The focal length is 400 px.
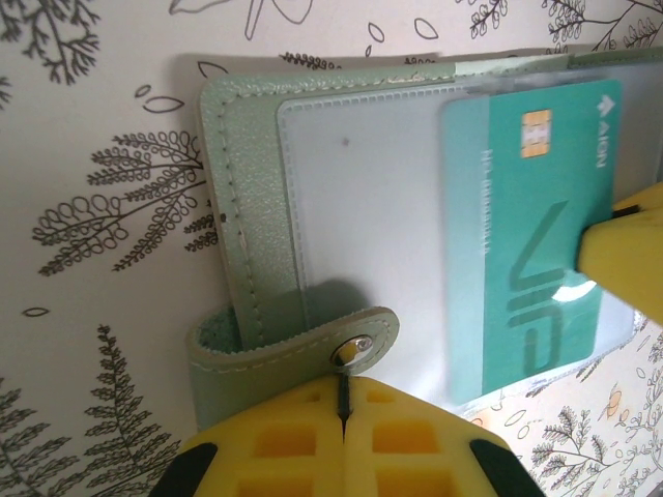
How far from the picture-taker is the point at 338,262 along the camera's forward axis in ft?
0.275

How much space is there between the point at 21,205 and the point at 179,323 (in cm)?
3.2

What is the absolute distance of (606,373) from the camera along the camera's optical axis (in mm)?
176

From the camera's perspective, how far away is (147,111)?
65mm

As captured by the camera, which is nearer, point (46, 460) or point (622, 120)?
point (46, 460)

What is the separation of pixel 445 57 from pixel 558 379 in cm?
12.9

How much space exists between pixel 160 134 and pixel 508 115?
7.8 cm

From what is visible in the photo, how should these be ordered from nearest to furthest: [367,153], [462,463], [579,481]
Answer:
[462,463], [367,153], [579,481]

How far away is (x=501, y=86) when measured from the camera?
0.096 metres

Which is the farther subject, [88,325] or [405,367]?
[405,367]

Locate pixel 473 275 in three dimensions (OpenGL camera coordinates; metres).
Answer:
(0.036, -0.007, -0.105)

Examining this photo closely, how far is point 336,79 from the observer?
0.253 feet

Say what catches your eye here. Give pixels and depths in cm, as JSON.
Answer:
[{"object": "card holder", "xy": [237, 187], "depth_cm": 7.1}]

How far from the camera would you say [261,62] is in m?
0.072

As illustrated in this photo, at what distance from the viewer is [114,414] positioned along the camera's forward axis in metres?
0.075

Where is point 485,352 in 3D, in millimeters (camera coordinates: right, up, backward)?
(43, -30, -115)

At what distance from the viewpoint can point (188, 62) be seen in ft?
0.218

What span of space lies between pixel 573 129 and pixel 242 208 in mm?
91
